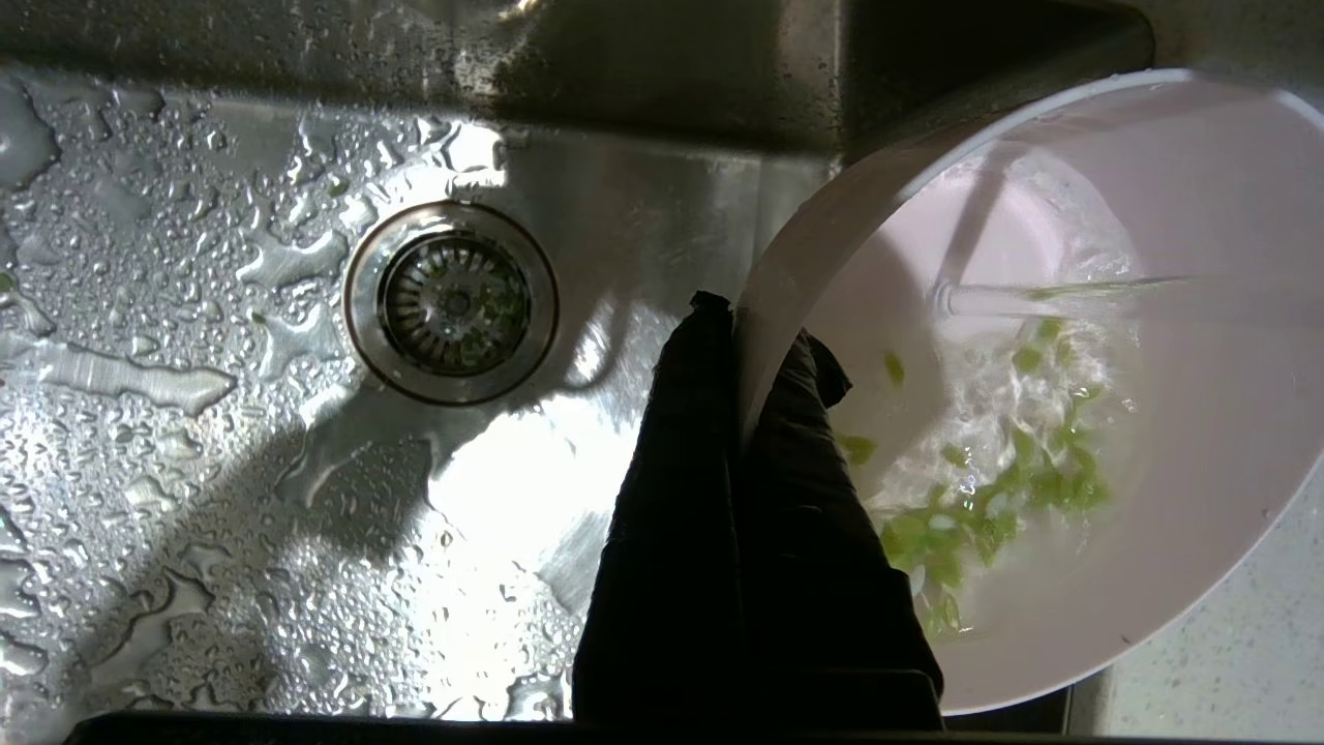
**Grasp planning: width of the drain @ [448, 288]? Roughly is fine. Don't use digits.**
twelve centimetres

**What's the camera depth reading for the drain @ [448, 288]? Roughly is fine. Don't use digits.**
thirty-nine centimetres

